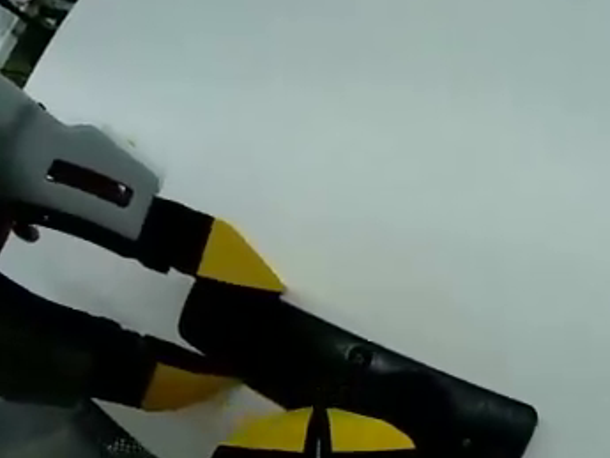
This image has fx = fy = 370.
Give the 3D distance separating the spot at 377,299 and the spot at 607,308.
~9.1 centimeters
From the camera, how far is the spot at 124,175?
~10.4 centimeters
Estimate the distance between the camera and the spot at 377,299.
~14.2 centimeters
How far does the spot at 568,236 lie from the point of view of this shot?
~11.5 centimeters
From where the camera stands, is the spot at 278,64 or the spot at 607,308 closer?
the spot at 607,308
Check which of the spot at 29,280 and the spot at 481,181 is farther from the camera.
the spot at 29,280
